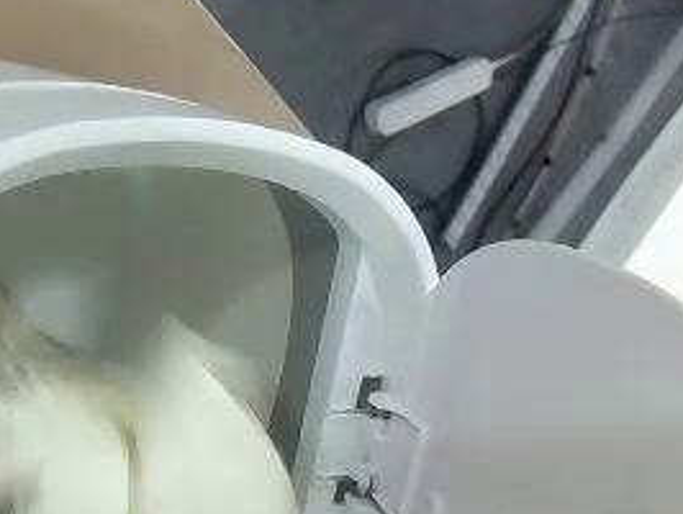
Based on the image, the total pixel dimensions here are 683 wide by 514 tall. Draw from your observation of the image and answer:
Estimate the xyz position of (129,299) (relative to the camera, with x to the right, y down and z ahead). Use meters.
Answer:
(-0.059, 0.011, 0.254)

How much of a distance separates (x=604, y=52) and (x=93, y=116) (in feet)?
6.05

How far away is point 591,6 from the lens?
1.77 meters

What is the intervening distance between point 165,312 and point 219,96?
88 mm

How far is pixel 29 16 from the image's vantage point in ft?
0.83

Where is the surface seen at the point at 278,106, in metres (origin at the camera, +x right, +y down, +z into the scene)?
(-0.021, -0.051, 0.316)

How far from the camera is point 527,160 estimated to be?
1.77 meters

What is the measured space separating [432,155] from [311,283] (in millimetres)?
1425

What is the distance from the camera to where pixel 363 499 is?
0.20 metres

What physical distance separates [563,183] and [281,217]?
1.72 m

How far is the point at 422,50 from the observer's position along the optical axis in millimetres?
1535

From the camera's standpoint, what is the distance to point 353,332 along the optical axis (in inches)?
7.46

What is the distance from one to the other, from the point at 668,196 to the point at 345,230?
1.207 ft

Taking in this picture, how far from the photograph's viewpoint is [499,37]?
164.4cm

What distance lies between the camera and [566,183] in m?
1.86

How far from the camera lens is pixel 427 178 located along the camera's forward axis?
5.292ft

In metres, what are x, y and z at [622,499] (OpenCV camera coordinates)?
(0.043, 0.035, 0.133)

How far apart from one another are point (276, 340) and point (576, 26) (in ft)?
5.49
